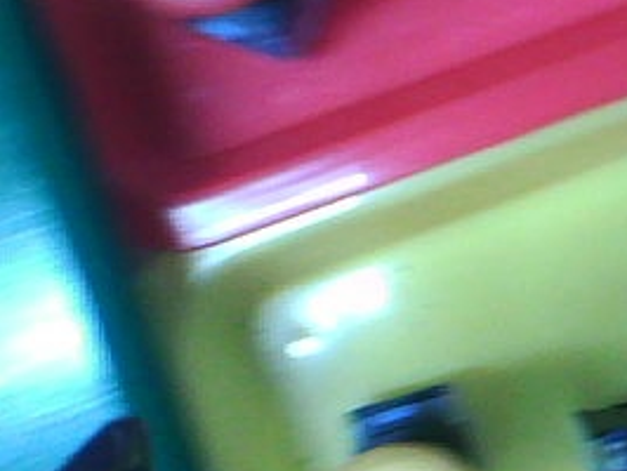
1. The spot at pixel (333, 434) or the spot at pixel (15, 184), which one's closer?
The spot at pixel (15, 184).
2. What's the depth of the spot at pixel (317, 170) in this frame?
27.7cm.
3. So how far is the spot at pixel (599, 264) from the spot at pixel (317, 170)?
8.0cm.
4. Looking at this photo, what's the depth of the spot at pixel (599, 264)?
29.8cm.
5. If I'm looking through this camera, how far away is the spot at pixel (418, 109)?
27.9cm.
